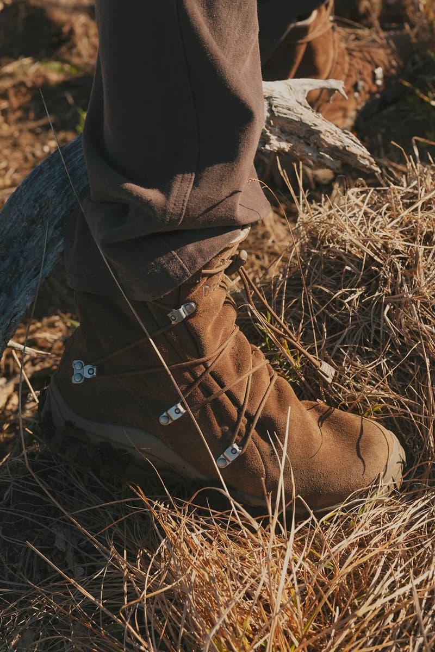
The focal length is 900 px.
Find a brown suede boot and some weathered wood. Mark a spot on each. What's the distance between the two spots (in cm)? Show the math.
Brown suede boot: pixel (214, 394), depth ≈ 71.2 cm
Weathered wood: pixel (309, 127), depth ≈ 82.6 cm
Gap across the image ≈ 25.2 cm
Depth gap = 82.6 − 71.2 = 11.4 cm
Straight-line distance = √(gap across the image² + depth gap²) = √(25.2² + 11.4²) = 27.7 cm
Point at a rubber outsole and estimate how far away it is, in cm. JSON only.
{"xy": [149, 451], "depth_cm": 73.3}
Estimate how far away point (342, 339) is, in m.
0.826
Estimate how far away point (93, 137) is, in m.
0.670
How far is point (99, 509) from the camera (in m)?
0.760
